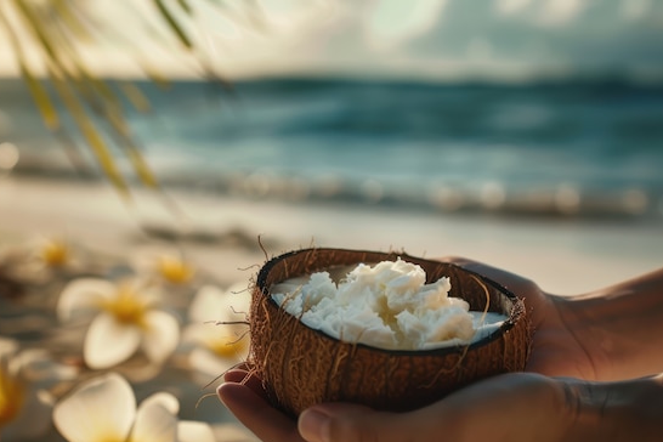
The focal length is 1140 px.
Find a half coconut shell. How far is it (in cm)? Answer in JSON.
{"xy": [369, 367], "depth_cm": 45.0}
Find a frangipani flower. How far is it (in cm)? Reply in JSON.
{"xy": [120, 321], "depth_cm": 70.1}
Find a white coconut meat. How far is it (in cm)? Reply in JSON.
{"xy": [385, 307], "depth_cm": 48.3}
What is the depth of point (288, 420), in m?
0.494
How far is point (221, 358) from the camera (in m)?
0.693
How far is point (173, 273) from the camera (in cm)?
90.6
